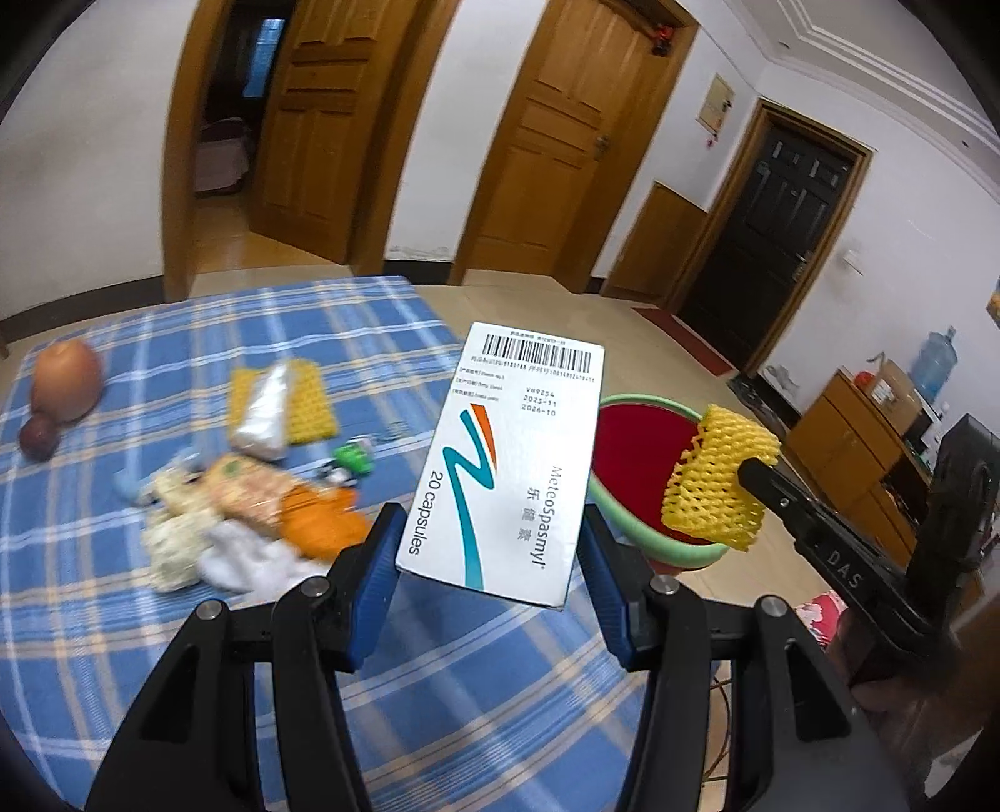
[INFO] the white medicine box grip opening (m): 0.048
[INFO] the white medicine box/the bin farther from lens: bin
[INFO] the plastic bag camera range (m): 0.234
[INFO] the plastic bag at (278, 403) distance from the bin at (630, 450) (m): 0.464
